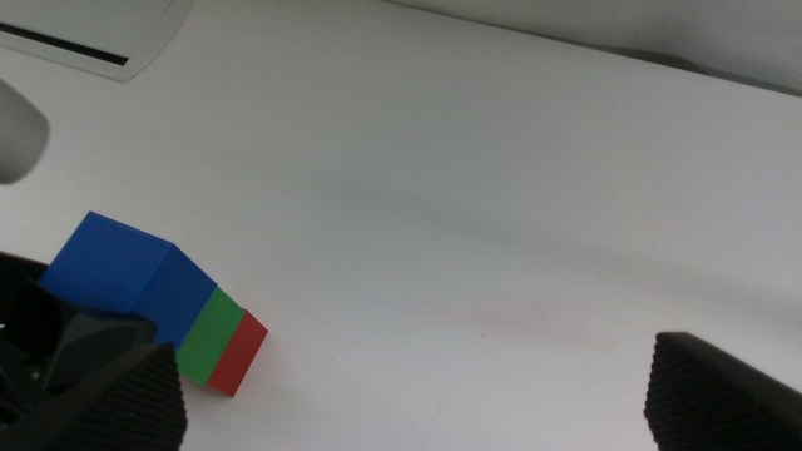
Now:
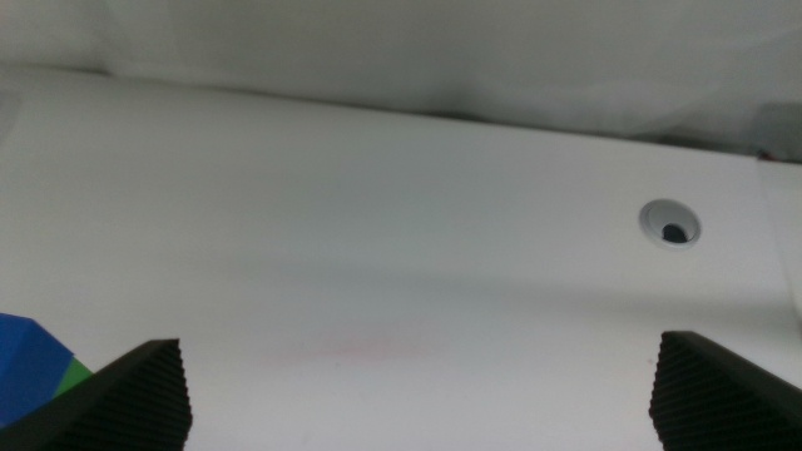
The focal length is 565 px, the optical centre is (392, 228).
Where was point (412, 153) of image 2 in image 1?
[601, 100]
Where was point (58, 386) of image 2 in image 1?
[198, 315]
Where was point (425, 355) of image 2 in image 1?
[584, 343]
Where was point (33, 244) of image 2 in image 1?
[192, 151]
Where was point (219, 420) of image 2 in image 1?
[353, 367]
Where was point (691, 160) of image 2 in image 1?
out of view
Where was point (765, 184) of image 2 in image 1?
out of view
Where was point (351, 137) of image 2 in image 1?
[529, 72]
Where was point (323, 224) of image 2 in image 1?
[485, 172]
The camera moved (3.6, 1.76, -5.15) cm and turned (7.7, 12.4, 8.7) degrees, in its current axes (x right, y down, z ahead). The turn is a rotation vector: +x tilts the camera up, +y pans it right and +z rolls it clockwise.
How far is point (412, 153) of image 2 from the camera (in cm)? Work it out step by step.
Match in image 1: (601, 100)
Lens distortion: small
Without the rotation = (601, 100) rotated by (-7.7, -12.4, -8.7) degrees = (453, 163)
Parallax in x = 453 - 412 = 41 px
Pixels from centre = 453 - 392 = 61 px
Depth = (focal length * move right - pixels from centre * move ahead) / parallax = (565 * 3.6 - 61 * (-5.15)) / 41 = (2034 - (-314.15)) / 41 = 2348.15 / 41 = 57.3 cm
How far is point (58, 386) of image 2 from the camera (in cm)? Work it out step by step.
Match in image 1: (198, 315)
Lens distortion: small
Without the rotation = (198, 315) rotated by (-7.7, -12.4, -8.7) degrees = (62, 452)
Parallax in y = 452 - 386 = 66 px
Pixels from centre = 452 - 228 = 224 px
Depth = (focal length * move down - pixels from centre * move ahead) / parallax = (565 * 1.76 - 224 * (-5.15)) / 66 = (994.4 - (-1153.6)) / 66 = 2148 / 66 = 32.5 cm
